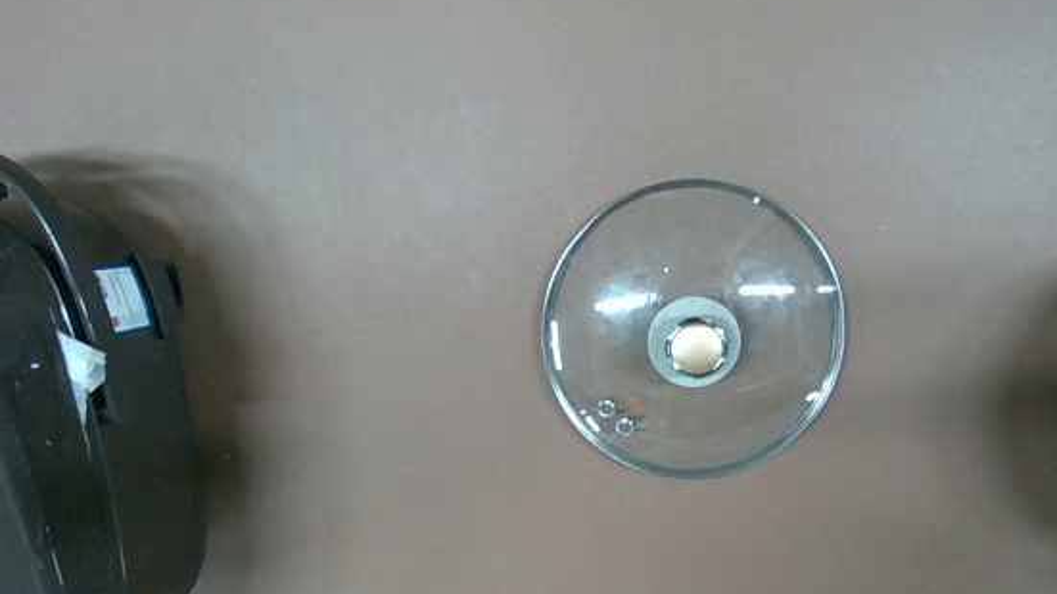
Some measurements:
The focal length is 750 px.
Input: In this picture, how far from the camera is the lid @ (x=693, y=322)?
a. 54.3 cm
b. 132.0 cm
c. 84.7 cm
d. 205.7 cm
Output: a
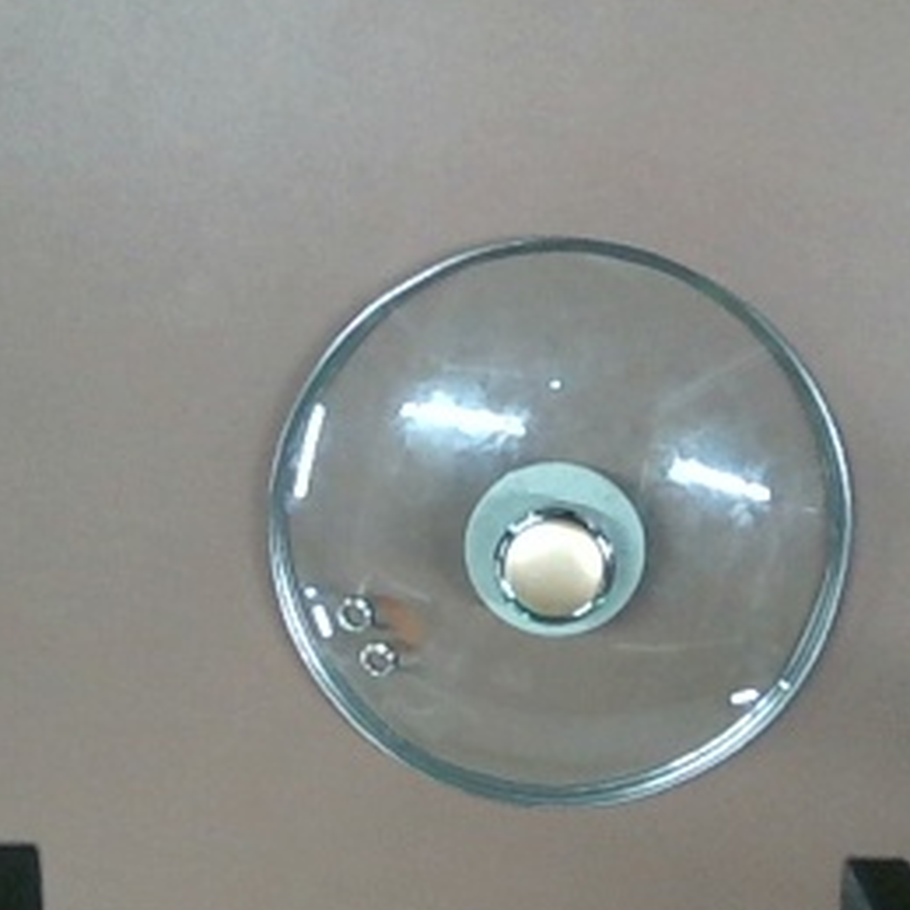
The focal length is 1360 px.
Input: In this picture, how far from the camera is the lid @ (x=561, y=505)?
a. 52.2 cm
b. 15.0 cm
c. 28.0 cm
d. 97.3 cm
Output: a
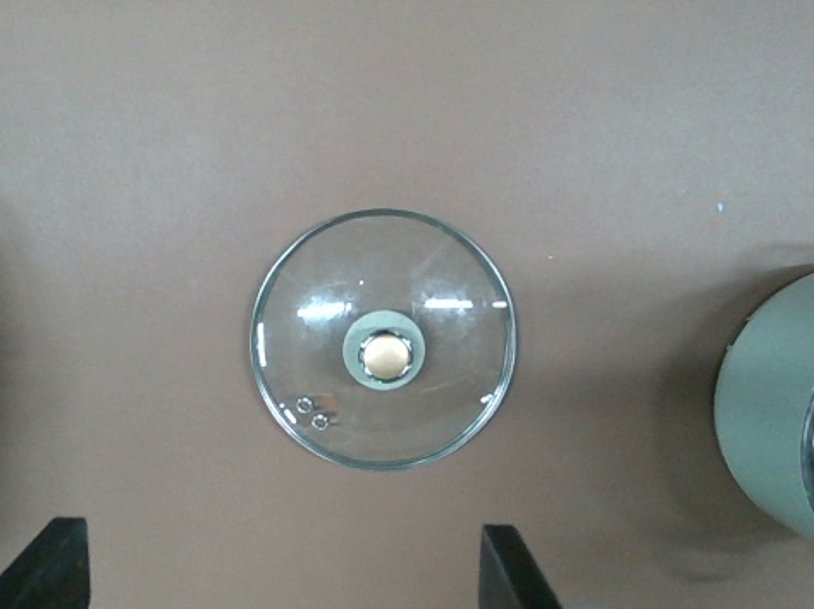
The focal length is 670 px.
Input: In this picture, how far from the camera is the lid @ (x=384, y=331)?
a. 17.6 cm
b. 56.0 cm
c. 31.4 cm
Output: b
